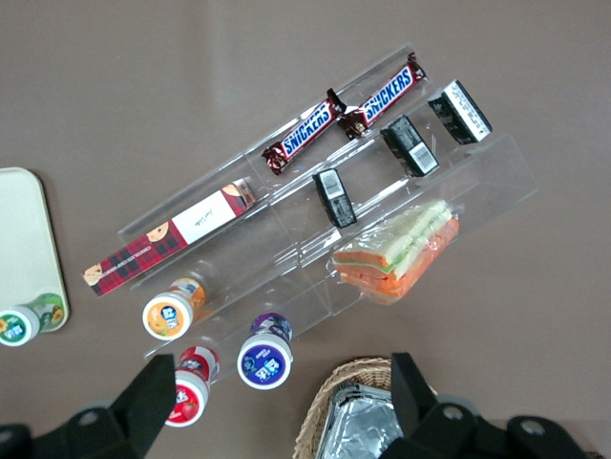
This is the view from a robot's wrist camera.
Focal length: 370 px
The camera is separated from the spot at pixel 52,123 by 56cm.
The 3D distance between the spot at pixel 352,425 and the spot at pixel 375,393 comes to 8cm.
The spot at pixel 70,22 lies at roughly 54cm from the camera.
